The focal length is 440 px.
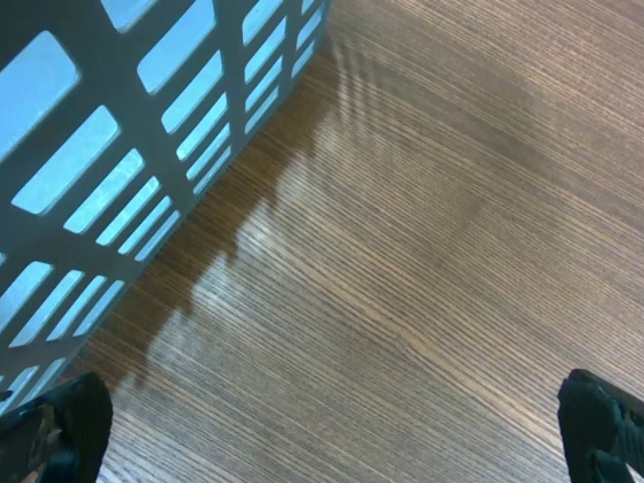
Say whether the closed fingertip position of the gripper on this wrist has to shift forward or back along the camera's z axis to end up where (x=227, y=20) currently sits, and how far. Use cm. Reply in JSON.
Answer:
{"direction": "forward", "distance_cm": 2.5}

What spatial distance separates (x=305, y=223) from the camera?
0.241 m

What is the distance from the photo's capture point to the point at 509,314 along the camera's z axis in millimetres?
236

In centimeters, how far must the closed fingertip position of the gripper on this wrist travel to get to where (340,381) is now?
13.3

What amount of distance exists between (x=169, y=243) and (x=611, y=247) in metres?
0.251

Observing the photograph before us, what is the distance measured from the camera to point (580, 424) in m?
0.082

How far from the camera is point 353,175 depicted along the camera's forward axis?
0.249 metres

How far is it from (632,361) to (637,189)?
0.104m

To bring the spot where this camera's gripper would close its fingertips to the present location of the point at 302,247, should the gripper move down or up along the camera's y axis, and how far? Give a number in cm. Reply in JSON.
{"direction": "up", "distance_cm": 3.1}

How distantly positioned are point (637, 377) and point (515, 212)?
112 millimetres

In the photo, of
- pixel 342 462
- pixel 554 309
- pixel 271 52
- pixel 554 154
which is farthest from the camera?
pixel 554 154

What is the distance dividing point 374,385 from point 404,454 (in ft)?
0.119

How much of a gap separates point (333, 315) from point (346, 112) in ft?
0.393

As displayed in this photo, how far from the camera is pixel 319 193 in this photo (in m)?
0.246

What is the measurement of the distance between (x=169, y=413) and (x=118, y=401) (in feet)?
0.083

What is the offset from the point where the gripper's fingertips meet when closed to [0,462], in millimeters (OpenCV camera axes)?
(-51, -1, -28)

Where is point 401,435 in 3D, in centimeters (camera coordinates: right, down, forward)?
(4.0, 9.8, 21.8)

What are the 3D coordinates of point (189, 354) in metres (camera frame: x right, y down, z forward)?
(-0.066, 0.057, 0.222)

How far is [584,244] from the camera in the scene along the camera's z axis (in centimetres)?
24.8

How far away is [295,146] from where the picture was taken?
251 millimetres

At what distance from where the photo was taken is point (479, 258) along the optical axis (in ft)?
0.795

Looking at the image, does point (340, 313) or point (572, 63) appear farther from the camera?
point (572, 63)

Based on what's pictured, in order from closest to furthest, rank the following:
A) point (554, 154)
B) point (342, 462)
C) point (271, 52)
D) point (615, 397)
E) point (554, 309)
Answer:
point (615, 397), point (271, 52), point (342, 462), point (554, 309), point (554, 154)

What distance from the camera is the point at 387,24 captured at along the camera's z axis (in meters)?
0.275

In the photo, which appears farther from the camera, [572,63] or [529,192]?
[572,63]

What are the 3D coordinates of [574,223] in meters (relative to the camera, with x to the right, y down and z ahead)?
(0.149, -0.011, 0.251)
